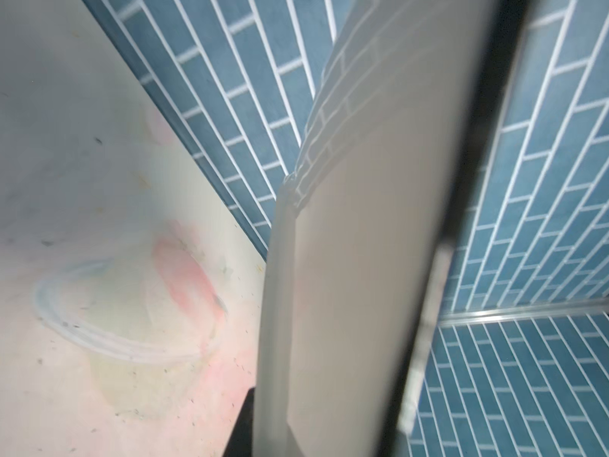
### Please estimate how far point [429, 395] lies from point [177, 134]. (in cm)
approx. 91.1 cm

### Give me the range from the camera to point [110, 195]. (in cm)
approx. 25.4 cm

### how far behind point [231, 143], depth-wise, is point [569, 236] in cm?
approx. 17.8 cm

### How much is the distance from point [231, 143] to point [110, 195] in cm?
approx. 22.2 cm

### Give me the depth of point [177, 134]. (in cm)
approx. 41.5 cm

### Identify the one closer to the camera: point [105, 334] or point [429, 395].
point [105, 334]

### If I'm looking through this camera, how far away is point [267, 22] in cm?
approx. 32.7 cm

